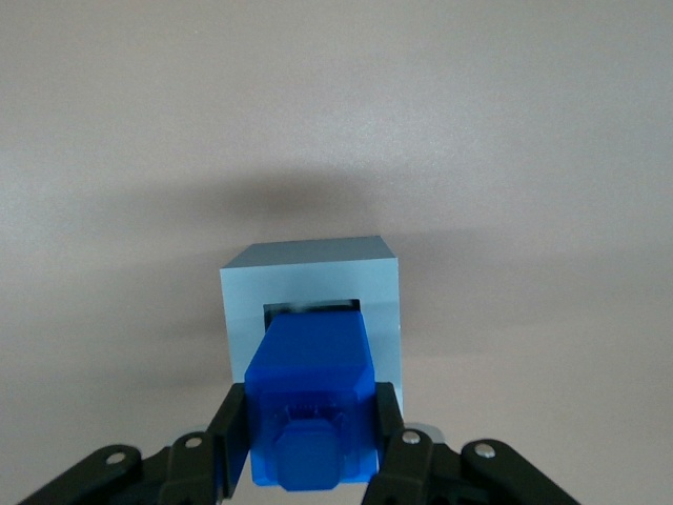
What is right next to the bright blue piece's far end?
A light blue block with an opening
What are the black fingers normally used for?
Gripping and holding objects
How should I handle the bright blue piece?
Hold it firmly by its sides and keep it straight as you move it.
Which is farther from the spot the photo was taken from, the small bright blue plastic block at (311, 390) or pixel (318, 271)?
pixel (318, 271)
Give me the direct distance from the small bright blue plastic block at (311, 390) to pixel (506, 321). Give it in centimetres. A rough figure will do. Just the number.
20
Let me check the distance from pixel (81, 404) to pixel (93, 77). Give it in centimetres. A rough figure will do. Just the number.
23
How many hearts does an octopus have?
An octopus has three hearts.
